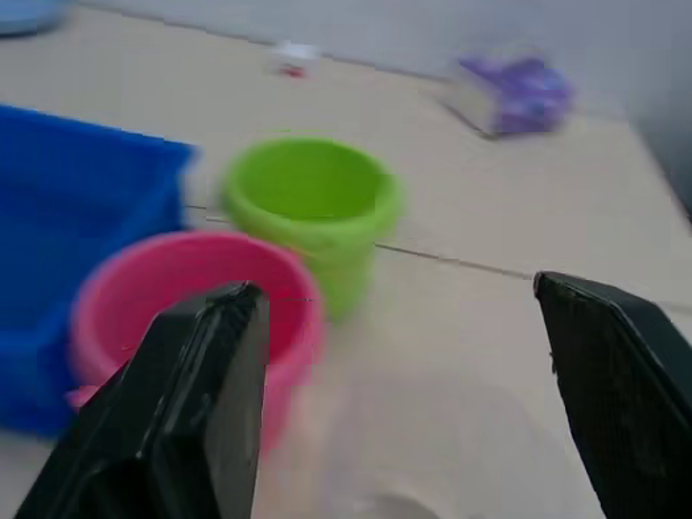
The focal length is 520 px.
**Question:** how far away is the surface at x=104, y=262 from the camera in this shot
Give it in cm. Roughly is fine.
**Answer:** about 26 cm

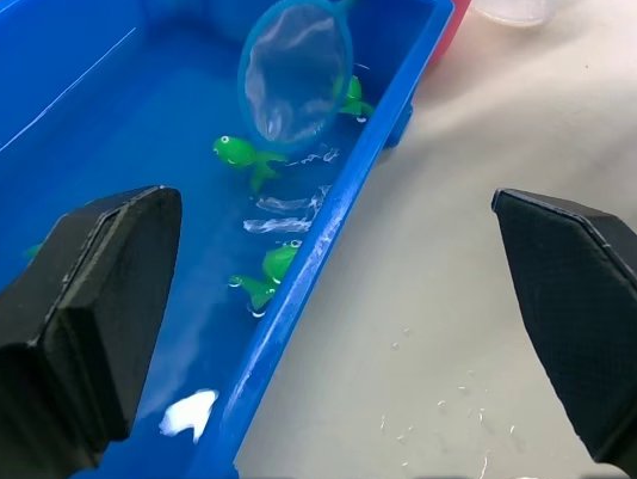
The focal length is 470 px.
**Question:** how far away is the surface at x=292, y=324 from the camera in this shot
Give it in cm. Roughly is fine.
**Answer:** about 15 cm

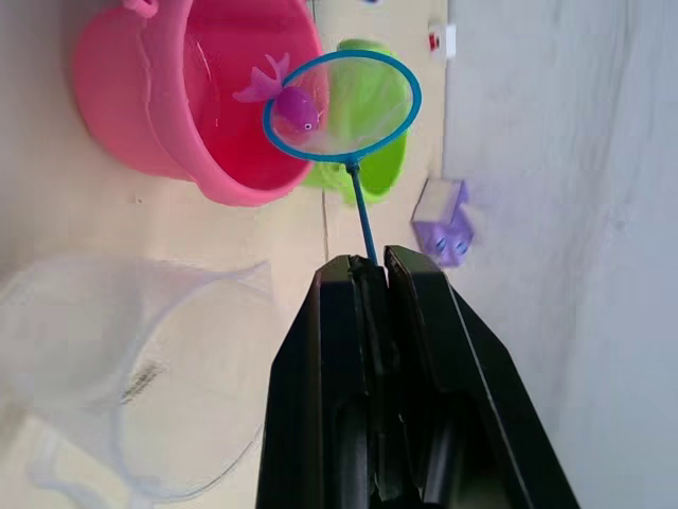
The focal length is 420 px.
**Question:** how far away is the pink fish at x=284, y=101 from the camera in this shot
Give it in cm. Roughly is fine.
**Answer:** about 20 cm

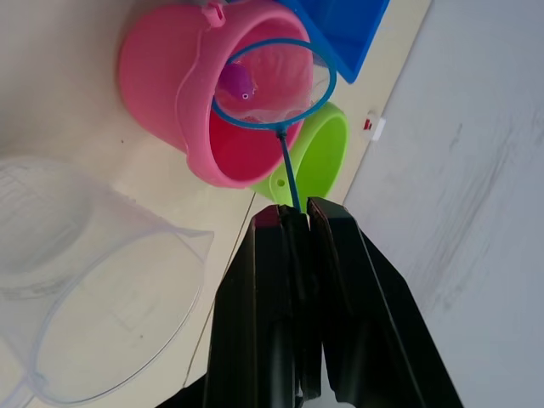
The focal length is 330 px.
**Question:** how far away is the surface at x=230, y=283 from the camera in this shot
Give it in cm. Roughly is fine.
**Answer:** about 7 cm

